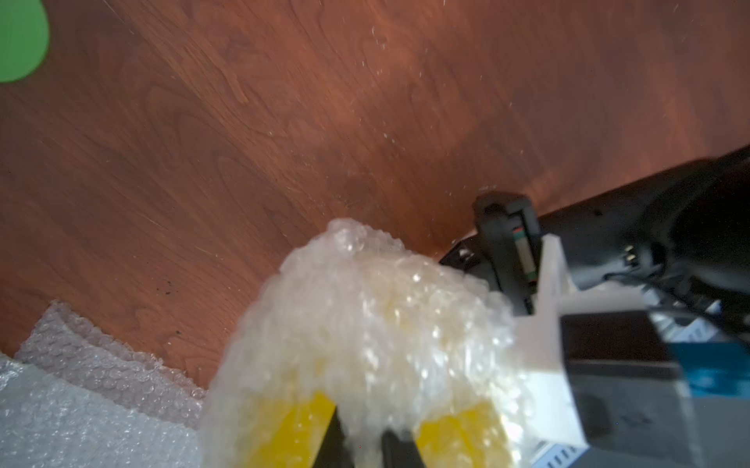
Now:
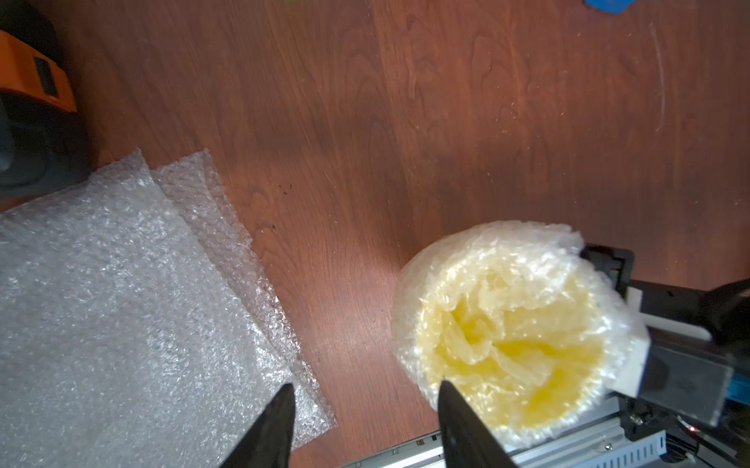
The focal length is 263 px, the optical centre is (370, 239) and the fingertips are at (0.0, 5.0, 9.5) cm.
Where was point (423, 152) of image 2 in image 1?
[294, 157]
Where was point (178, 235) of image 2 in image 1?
[79, 403]
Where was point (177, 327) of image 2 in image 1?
out of view
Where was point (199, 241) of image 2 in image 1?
[104, 395]
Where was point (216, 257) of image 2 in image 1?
[137, 397]
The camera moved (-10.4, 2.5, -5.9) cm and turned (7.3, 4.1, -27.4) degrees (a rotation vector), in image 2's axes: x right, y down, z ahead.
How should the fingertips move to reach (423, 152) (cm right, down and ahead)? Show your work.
Same point in image 1: (294, 157)
Lens distortion: small
With the camera's turn undone = (294, 157) rotated by (-7.3, -4.1, 27.4) degrees = (315, 161)
Shift in x = 315 − 423 = -108 px
Pixels from centre = 315 − 370 = -55 px
Depth = (focal length × move right − pixels from centre × move ahead) ÷ shift = (263 × (-10.4) − (-55) × (-5.9)) ÷ (-108) = (-2735.2 − 324.5) ÷ (-108) = -3059.7 ÷ (-108) = 28.3 cm
Right of the camera ≈ 5.8 cm
Down from the camera ≈ -8.8 cm
From the fingertips = (right, down, depth) − fingertips = (5.8, -8.8, 28.3) − (0.0, 5.0, 9.5) = (5.8, -13.8, 18.8) cm
If I closed now, would that point be between the fingertips? no
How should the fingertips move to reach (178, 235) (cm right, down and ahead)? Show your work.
Same point in image 1: (79, 403)
Lens distortion: small
With the camera's turn undone = (79, 403) rotated by (-7.3, -4.1, 27.4) degrees = (-46, 282)
Shift in x = -46 − 178 = -224 px
Pixels from centre = -46 − 370 = -416 px
Depth = (focal length × move right − pixels from centre × move ahead) ÷ shift = (263 × (-10.4) − (-416) × (-5.9)) ÷ (-224) = (-2735.2 − 2454.4) ÷ (-224) = -5189.6 ÷ (-224) = 23.2 cm
Right of the camera = (x − centre x) × depth ÷ focal length = (178 − 370) × 23.2 ÷ 263 = -16.9 cm
Down from the camera = (y − centre y) × depth ÷ focal length = (235 − 239) × 23.2 ÷ 263 = -0.4 cm
From the fingertips = (right, down, depth) − fingertips = (-16.9, -0.4, 23.2) − (0.0, 5.0, 9.5) = (-16.9, -5.4, 13.7) cm
If I closed now, would that point be between the fingertips? no
